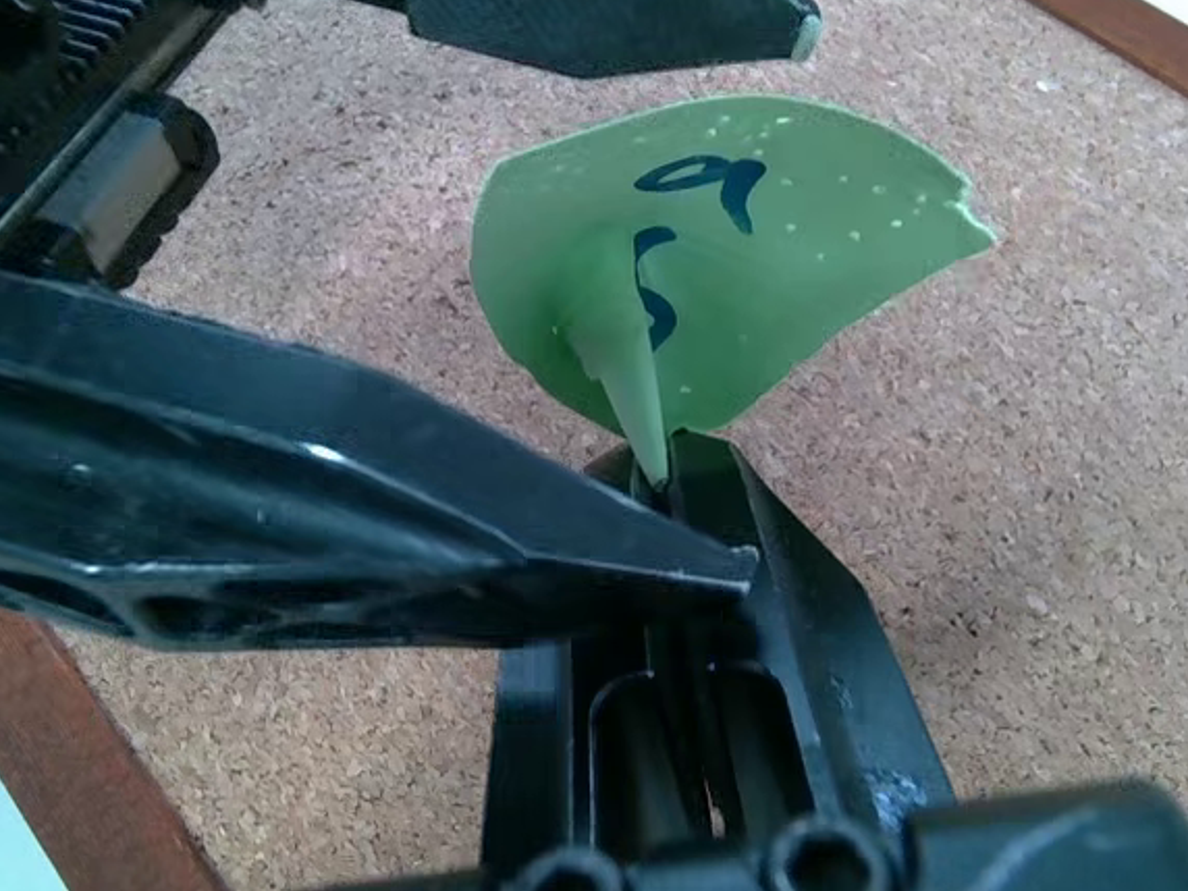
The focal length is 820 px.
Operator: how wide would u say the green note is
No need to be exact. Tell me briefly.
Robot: 5 centimeters, roughly.
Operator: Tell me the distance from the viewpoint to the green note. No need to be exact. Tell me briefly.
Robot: 10 centimeters from the camera.
